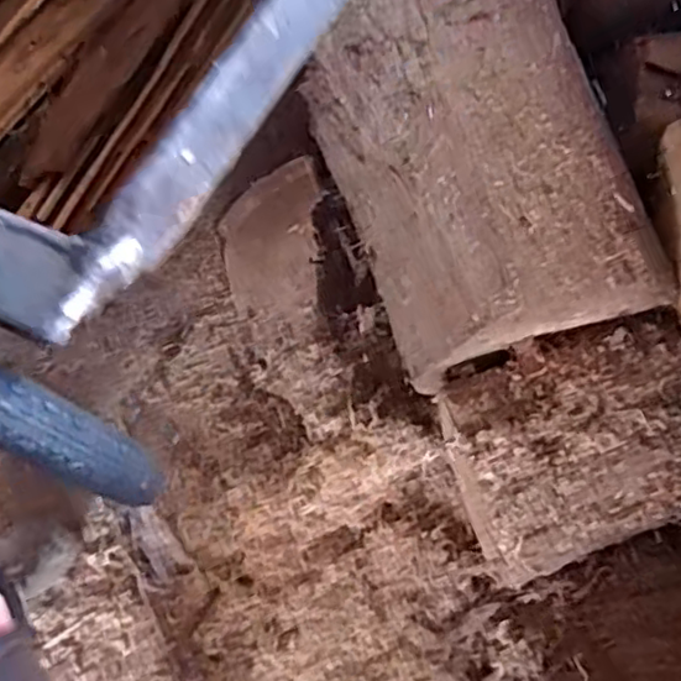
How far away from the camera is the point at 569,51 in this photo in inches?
38.88

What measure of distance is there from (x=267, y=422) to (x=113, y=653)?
389mm

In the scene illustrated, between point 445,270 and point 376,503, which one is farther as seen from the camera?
point 376,503

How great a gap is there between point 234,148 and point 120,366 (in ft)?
3.168

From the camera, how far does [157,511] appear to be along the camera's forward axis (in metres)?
1.168

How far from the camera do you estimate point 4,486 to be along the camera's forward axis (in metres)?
1.194

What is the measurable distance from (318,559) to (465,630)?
0.739ft

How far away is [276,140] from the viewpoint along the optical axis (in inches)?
50.43

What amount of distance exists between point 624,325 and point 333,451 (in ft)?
1.428

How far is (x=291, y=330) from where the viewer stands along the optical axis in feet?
3.955

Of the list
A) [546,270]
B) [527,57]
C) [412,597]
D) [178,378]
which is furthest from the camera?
[178,378]

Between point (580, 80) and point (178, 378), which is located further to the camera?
point (178, 378)

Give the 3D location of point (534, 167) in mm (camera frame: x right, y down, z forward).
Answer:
(235, -210, 912)

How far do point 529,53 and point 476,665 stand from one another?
2.641ft

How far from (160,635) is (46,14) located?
0.854 meters

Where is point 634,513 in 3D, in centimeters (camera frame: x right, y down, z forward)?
(34.8, 20.4, 90.5)

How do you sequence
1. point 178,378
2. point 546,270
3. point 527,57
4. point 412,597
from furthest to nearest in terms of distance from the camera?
point 178,378 > point 412,597 > point 527,57 > point 546,270

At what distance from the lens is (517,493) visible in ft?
2.966

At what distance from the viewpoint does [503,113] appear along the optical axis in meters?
0.943

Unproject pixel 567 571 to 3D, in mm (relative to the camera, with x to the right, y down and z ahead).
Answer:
(301, 305, 1017)

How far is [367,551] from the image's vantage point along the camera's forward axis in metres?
1.105

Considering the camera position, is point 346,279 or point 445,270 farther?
point 346,279

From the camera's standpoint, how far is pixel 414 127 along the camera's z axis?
934 mm
